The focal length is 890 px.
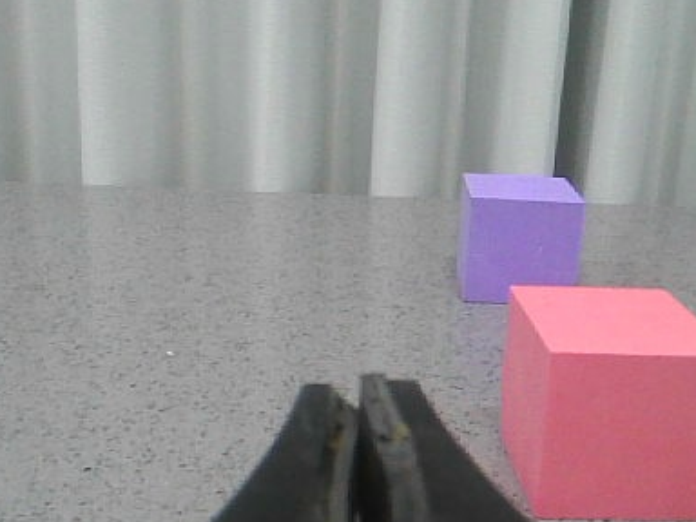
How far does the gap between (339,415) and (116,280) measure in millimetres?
412

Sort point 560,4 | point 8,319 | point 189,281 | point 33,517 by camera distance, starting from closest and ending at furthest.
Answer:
point 33,517, point 8,319, point 189,281, point 560,4

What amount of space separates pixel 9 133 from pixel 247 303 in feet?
1.197

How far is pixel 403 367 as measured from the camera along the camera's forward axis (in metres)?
0.405

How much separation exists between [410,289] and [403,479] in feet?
1.360

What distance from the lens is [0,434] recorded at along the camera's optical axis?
33.8 centimetres

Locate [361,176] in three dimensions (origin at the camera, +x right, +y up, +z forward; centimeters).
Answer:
(1.1, 7.1, 74.0)

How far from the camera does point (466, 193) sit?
49.1cm

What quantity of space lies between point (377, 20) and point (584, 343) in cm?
46.0

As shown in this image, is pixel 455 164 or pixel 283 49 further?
pixel 455 164

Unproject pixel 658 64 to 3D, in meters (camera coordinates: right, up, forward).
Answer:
(0.245, 0.155, 0.697)

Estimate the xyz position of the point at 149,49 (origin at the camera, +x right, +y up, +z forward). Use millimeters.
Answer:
(-157, 168, 704)

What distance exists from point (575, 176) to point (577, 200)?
0.270m

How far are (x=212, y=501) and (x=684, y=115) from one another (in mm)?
574

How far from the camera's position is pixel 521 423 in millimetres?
318

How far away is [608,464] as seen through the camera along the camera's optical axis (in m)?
0.292

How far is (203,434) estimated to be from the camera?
1.125ft

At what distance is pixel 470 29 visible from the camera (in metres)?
0.703

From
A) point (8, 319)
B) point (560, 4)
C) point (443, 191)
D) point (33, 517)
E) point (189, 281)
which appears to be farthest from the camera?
point (443, 191)

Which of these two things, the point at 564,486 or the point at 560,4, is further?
the point at 560,4

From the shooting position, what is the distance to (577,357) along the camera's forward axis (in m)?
0.280

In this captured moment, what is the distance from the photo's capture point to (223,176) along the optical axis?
742mm

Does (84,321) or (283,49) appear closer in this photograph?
(84,321)
